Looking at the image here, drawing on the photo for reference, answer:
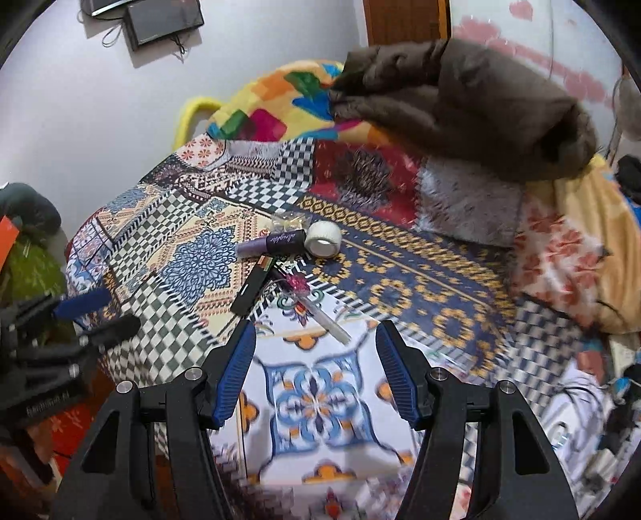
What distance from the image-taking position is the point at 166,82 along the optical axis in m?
0.82

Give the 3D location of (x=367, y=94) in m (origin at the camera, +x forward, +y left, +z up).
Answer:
(0.400, -0.109, 0.340)

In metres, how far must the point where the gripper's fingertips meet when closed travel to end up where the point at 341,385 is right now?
0.09

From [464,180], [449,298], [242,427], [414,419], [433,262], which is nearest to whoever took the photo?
[414,419]

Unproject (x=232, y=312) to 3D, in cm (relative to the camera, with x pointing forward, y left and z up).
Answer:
(25.3, 8.7, -5.1)

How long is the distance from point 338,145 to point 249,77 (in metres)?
1.34

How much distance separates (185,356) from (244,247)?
14.5cm

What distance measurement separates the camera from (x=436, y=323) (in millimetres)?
209

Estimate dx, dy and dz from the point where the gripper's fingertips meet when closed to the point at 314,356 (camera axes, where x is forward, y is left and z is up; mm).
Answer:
(83, 0, -46)

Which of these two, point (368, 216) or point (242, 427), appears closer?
point (242, 427)

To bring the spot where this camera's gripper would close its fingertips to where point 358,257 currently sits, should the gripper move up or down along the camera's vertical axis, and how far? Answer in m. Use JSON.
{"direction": "up", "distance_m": 0.045}

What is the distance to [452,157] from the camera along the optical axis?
28.5 centimetres

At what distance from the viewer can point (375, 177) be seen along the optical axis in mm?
371

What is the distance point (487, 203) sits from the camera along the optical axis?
0.876 feet

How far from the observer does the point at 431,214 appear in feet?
1.04

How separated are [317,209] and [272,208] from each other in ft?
0.22

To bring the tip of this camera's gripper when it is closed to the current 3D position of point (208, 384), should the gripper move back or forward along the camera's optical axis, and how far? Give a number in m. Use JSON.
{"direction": "back", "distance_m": 0.058}

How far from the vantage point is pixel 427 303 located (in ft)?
0.73

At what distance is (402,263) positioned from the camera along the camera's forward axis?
0.26m

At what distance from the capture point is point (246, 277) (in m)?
0.28

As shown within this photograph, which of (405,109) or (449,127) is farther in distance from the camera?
(405,109)

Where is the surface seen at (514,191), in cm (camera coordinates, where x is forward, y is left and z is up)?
(24.3, -27.5, 9.9)

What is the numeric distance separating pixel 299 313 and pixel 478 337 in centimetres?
18.0

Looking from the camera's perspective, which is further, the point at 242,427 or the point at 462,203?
the point at 462,203

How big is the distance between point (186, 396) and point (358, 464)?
6.40 inches

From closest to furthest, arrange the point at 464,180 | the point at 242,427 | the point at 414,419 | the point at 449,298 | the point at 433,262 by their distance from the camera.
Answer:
the point at 414,419 < the point at 242,427 < the point at 449,298 < the point at 433,262 < the point at 464,180

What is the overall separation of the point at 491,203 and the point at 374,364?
0.859 feet
